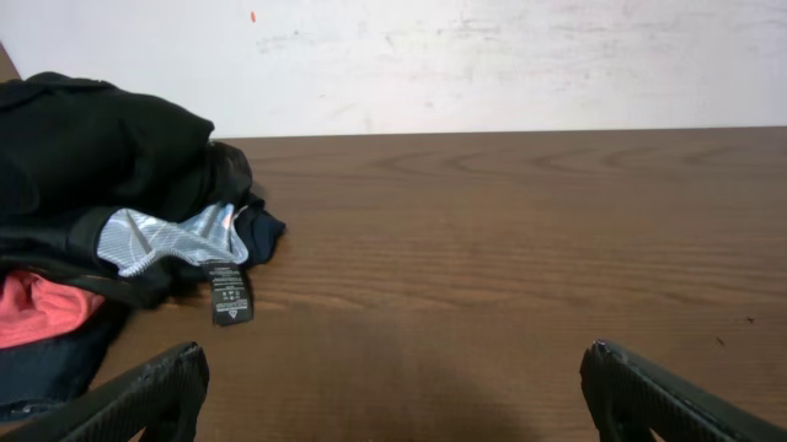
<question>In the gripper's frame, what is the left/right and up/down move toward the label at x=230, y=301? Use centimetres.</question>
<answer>In the gripper's own frame, pointing the fingers straight at the label at x=230, y=301 calls for a shift of 12.5 cm to the left and 11.5 cm down.</answer>
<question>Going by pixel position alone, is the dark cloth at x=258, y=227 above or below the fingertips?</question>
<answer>In the picture, the dark cloth at x=258, y=227 is above the fingertips.</answer>
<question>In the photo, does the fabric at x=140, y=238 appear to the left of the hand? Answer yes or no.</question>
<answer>yes</answer>
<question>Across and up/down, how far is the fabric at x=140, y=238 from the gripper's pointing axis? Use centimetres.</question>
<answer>It's 18.0 cm to the left and 6.2 cm down.</answer>
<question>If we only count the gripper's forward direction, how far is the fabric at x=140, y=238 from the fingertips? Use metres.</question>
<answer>0.174 m from the fingertips.</answer>
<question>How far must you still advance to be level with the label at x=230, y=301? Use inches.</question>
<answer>Around 6.8 in forward.</answer>
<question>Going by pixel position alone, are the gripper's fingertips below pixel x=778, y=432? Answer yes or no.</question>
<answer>No.</answer>
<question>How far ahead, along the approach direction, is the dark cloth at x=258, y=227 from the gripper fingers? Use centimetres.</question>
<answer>25.3 cm.</answer>
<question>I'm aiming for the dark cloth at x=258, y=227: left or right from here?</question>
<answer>The answer is left.</answer>
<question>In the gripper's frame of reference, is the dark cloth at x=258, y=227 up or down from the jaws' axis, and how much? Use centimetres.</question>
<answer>It's 9.3 cm down.</answer>
